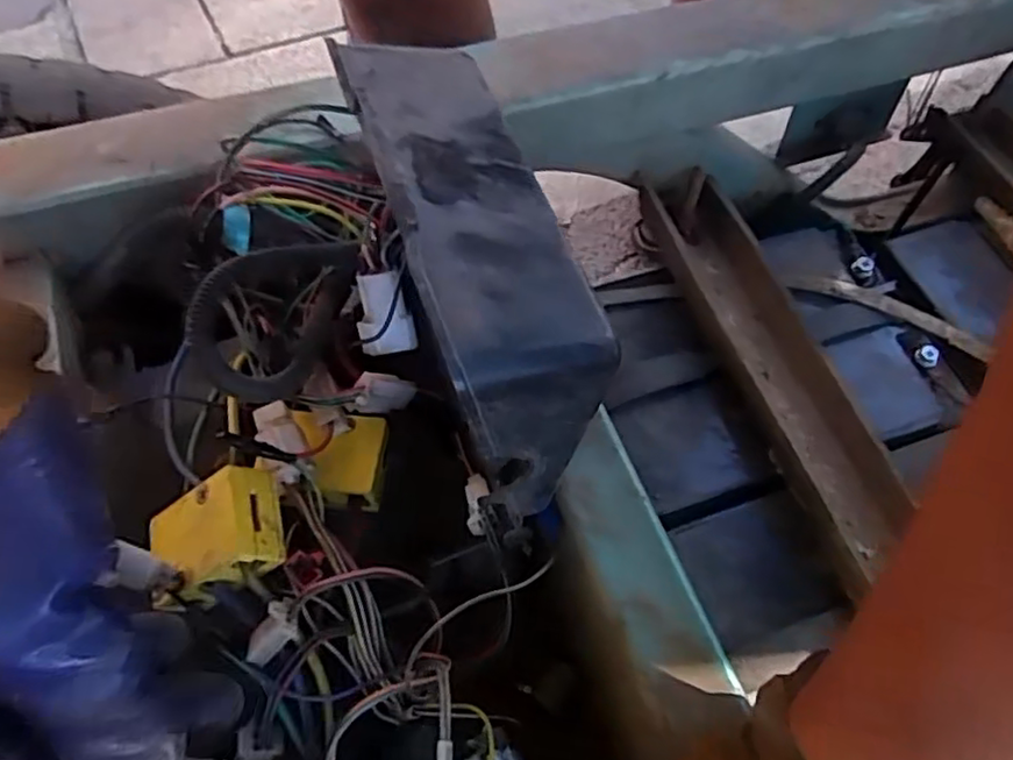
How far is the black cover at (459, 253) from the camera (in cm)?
24.8
